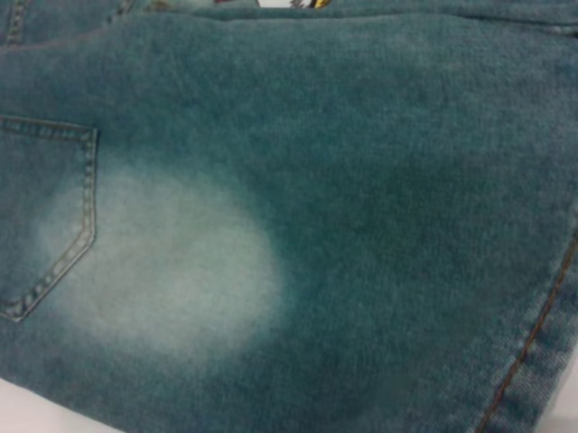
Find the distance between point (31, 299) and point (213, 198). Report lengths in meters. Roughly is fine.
About 0.13 m.
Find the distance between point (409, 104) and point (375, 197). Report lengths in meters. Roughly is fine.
About 0.04 m.
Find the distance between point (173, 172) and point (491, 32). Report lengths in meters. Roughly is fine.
About 0.17 m.
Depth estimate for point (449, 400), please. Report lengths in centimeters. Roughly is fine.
About 20 cm.
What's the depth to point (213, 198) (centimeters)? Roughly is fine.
About 27 cm.
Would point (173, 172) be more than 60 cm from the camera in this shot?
No.
